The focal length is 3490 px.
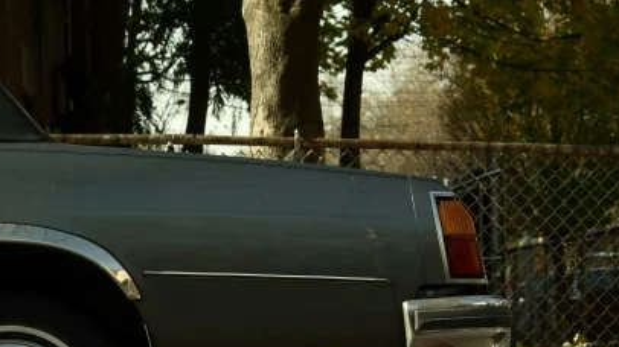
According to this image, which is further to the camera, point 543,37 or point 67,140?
point 543,37

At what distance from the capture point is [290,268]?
1149cm

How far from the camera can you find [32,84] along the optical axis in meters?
31.3

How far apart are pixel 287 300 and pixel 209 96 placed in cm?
3392

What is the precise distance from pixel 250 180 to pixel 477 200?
343 inches

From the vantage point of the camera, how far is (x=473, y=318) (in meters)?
11.8

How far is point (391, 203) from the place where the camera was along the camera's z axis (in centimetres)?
1175

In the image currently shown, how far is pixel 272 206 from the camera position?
11.6m

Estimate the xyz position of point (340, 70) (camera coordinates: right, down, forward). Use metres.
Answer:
(0.53, -1.75, 59.52)

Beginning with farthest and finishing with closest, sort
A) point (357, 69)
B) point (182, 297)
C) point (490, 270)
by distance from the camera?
point (357, 69)
point (490, 270)
point (182, 297)

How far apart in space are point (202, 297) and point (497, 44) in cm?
4061

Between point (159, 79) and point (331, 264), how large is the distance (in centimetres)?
3321

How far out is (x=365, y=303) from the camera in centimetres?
1160

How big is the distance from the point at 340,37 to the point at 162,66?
12751 mm

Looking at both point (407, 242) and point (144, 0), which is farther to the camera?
point (144, 0)

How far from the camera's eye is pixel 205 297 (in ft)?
37.5

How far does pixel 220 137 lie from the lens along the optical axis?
1891 cm

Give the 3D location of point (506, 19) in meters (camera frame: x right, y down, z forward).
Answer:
(2.88, -2.25, 51.03)

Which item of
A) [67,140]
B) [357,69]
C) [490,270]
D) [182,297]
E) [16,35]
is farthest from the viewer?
[357,69]

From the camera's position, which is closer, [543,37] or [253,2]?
[253,2]

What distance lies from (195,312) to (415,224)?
32.8 inches

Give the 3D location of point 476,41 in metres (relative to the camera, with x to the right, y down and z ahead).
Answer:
(2.48, -1.96, 51.98)

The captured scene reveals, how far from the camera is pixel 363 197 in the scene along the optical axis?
1173cm
